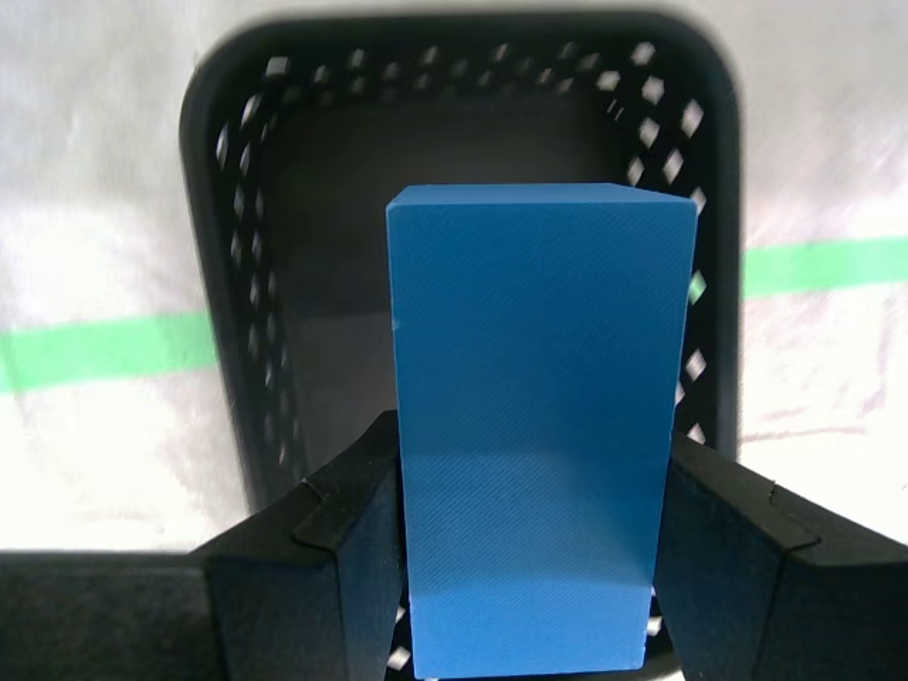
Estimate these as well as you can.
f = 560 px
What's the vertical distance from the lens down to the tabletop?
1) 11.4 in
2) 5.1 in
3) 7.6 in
3) 7.6 in
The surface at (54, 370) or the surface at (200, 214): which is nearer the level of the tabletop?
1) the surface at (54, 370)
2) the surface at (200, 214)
1) the surface at (54, 370)
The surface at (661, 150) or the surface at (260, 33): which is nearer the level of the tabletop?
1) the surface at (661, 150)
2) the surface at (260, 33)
1) the surface at (661, 150)
